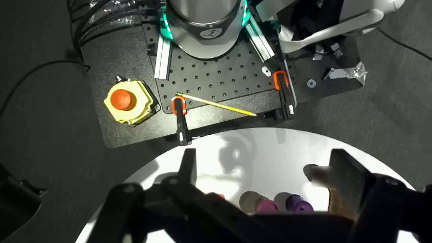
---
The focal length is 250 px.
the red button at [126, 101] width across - 4.1 centimetres
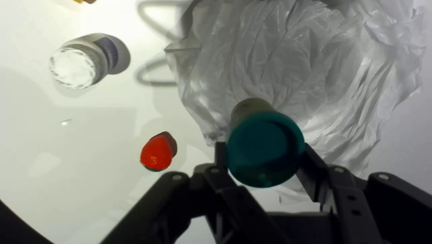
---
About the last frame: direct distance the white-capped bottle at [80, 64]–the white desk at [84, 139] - 15.9 centimetres
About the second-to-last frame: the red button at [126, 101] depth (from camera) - 45.8 centimetres
